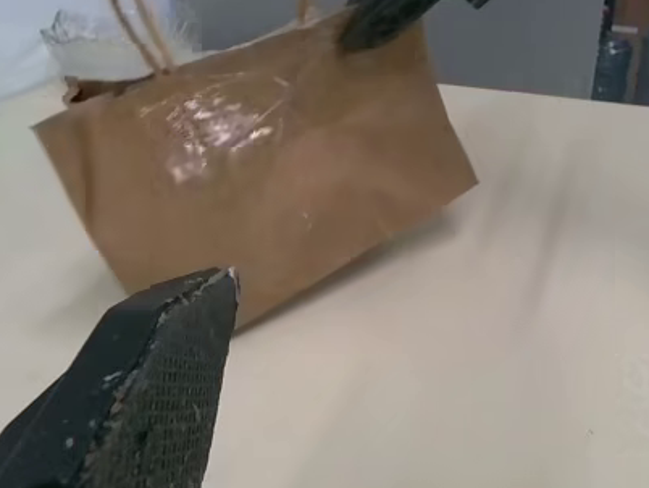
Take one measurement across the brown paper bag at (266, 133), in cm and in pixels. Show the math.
Actual size ≈ 21.2 cm
Opposite edges: (91, 235), (424, 42)
Apparent size = √((424 - 91)² + (235 - 42)²) = 385 px
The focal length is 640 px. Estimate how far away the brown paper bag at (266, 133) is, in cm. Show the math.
Distance from the camera = focal length × actual size / apparent size = 640 × 21.2 / 385 = 35.2 cm
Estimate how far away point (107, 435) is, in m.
0.060
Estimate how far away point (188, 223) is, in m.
0.323
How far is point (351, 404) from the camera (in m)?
0.289
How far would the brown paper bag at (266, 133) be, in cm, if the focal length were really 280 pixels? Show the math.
Distance from the camera = focal length × actual size / apparent size = 280 × 21.2 / 385 = 15.4 cm
